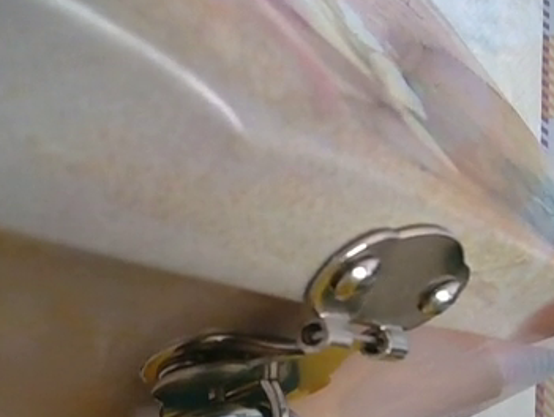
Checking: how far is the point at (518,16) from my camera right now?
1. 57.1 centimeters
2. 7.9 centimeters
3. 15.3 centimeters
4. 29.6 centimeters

1. 57.1 centimeters

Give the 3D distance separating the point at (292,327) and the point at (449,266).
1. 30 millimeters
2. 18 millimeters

2. 18 millimeters

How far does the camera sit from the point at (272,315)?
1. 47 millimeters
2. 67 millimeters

2. 67 millimeters

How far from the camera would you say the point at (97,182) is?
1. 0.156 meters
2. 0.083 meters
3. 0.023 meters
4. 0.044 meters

4. 0.044 meters

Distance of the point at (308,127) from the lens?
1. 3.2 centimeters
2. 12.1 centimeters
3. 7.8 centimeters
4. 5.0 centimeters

4. 5.0 centimeters

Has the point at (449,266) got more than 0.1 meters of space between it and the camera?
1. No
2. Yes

1. No

